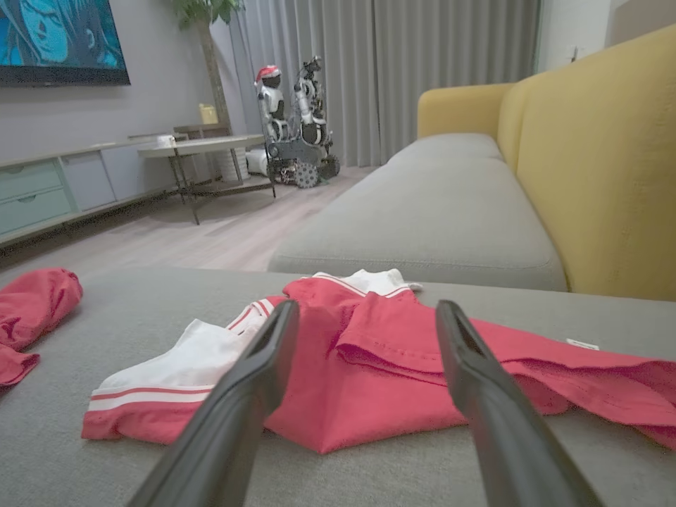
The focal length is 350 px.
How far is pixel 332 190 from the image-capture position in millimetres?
2801

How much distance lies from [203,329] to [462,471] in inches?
10.63

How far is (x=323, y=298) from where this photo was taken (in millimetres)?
371

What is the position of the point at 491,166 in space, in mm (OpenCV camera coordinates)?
(570, -322, 1280)

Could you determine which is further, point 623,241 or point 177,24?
point 177,24

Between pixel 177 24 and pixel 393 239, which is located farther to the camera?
pixel 177 24

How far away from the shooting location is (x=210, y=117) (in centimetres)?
307.4

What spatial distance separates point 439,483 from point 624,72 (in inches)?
23.62

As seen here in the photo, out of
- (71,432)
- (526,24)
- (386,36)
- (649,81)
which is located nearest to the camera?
(71,432)

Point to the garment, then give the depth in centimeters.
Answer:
(368, 393), 25.1 centimeters

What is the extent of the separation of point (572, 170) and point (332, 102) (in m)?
3.402

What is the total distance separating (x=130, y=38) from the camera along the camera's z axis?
108.97 inches

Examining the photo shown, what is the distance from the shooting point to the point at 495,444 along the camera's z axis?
6.1 centimetres

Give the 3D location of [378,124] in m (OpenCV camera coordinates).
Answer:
(0.415, -1.297, 3.616)

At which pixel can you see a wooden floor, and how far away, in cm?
(229,232), 202.5 cm

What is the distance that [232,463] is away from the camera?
64 mm

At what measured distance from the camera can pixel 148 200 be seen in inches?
119.42

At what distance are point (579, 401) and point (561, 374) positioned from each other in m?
0.021

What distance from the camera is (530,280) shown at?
55.2 centimetres
